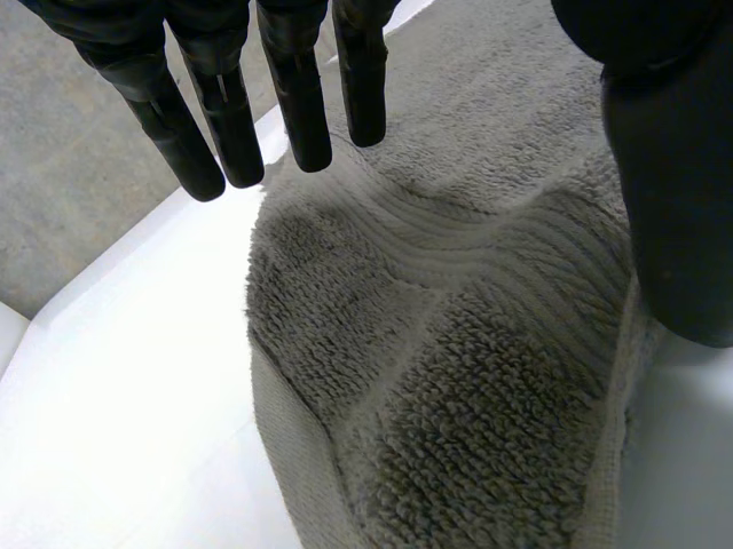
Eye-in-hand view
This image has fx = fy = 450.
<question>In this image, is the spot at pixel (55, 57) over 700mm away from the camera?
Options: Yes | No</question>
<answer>No</answer>
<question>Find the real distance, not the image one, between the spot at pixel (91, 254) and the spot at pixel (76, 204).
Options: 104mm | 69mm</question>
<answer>69mm</answer>
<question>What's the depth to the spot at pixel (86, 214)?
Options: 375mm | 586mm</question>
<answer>586mm</answer>
